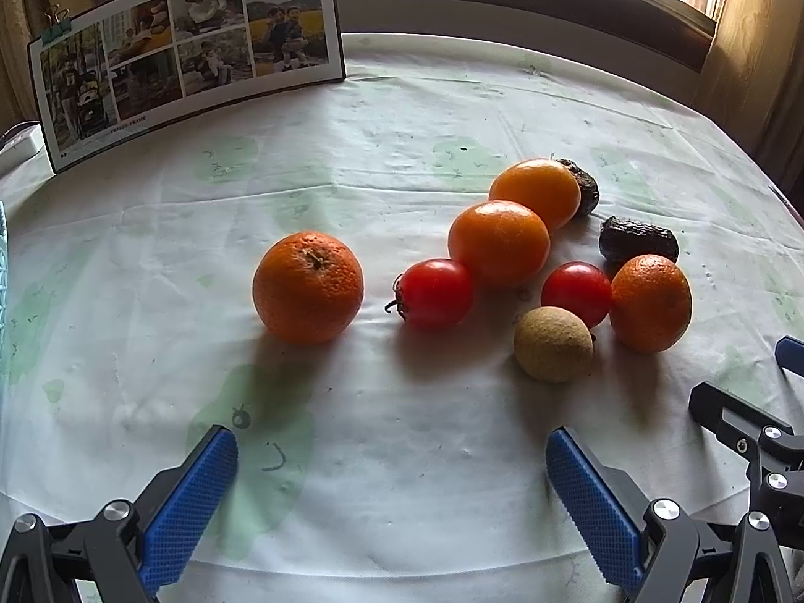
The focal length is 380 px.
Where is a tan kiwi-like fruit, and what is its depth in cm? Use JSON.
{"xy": [554, 344], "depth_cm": 11.4}
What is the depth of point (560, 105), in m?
0.292
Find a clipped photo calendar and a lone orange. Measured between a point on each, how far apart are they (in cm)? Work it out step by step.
Clipped photo calendar: at (190, 49), depth ≈ 22.8 cm
Lone orange: at (308, 287), depth ≈ 11.6 cm
Difference across the image ≈ 26.7 cm
Depth difference = 22.8 - 11.6 = 11.2 cm
Distance = √(difference across the image² + depth difference²) = √(26.7² + 11.2²) = 29.0 cm
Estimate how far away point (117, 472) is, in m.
0.102
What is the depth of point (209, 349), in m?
0.132
